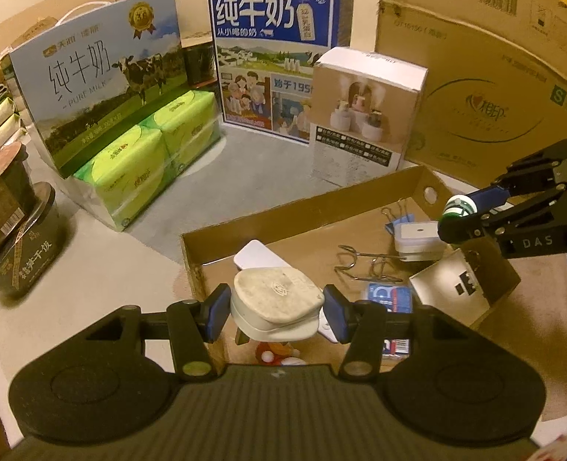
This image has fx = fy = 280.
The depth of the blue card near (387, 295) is 26.0 cm.
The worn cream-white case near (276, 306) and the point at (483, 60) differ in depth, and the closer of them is the worn cream-white case near (276, 306).
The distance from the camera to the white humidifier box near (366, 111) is 29.6 cm.
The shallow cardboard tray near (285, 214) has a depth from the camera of 30.7 cm.
